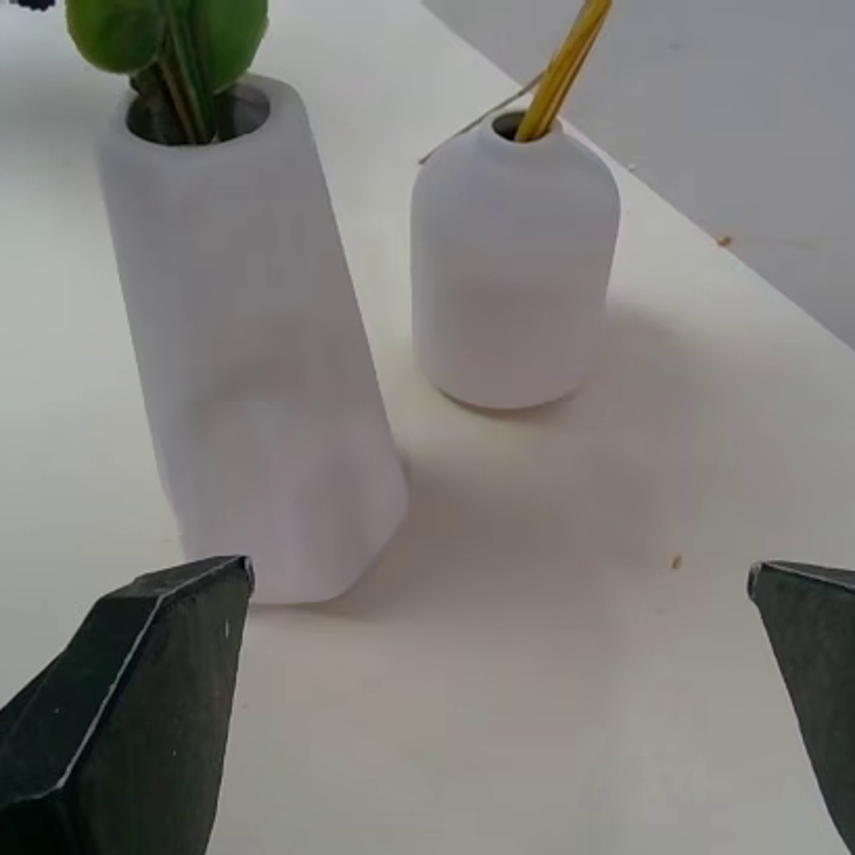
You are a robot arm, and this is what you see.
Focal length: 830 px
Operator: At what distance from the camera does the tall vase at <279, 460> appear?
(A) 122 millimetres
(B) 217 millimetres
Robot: (B)
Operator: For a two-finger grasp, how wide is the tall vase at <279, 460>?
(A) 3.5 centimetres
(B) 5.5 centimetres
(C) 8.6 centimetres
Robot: (B)
